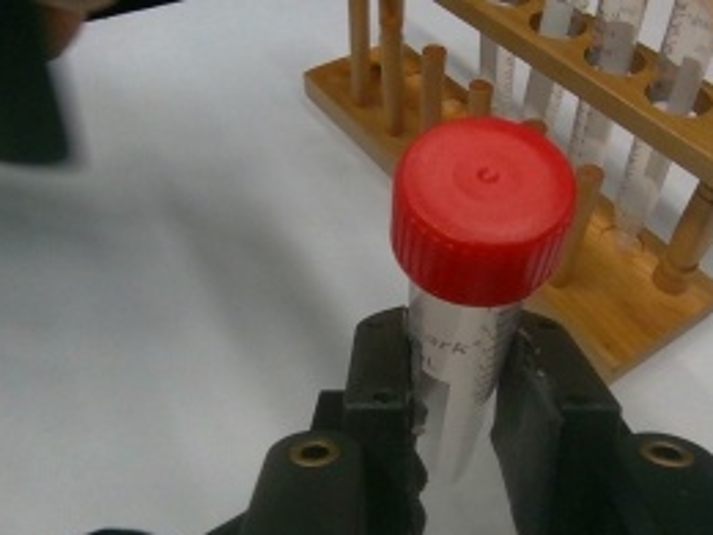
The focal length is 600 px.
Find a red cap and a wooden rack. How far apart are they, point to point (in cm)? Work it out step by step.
Red cap: at (484, 179), depth ≈ 5.6 cm
Wooden rack: at (629, 297), depth ≈ 24.4 cm
Gap in the image plane ≈ 8.7 cm
Depth gap = 24.4 - 5.6 = 18.8 cm
Distance = √(gap in the image plane² + depth gap²) = √(8.7² + 18.8²) = 20.7 cm
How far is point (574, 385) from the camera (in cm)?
7.6
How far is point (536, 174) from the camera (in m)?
0.056
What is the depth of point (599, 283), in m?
0.248
